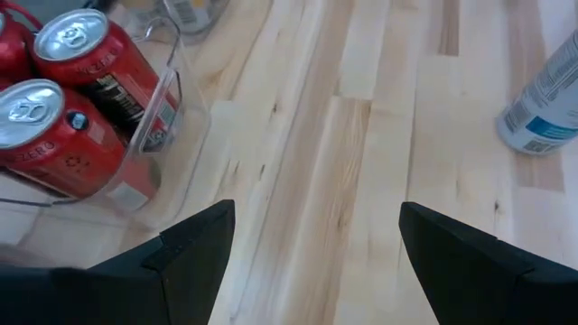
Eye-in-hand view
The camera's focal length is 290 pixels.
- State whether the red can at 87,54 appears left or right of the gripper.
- left
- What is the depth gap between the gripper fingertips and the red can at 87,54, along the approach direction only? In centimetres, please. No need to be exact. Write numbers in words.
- twelve centimetres
